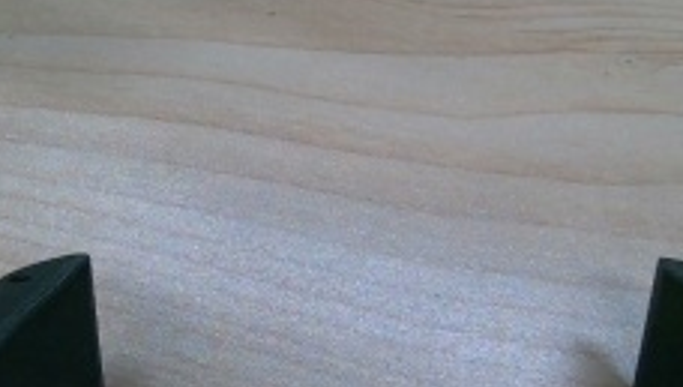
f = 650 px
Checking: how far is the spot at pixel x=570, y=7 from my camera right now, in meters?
0.117
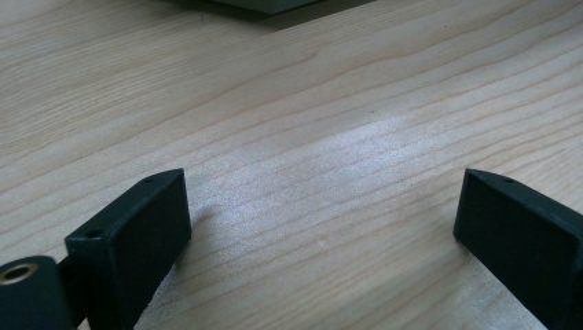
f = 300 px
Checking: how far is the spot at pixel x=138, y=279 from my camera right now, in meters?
0.064
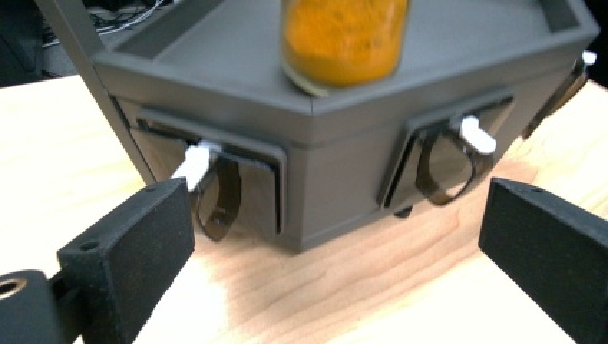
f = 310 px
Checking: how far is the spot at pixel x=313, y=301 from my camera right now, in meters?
0.194
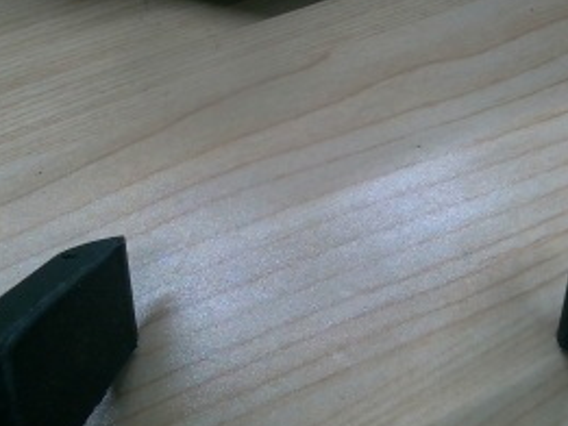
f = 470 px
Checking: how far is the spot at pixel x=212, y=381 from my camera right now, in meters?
0.087
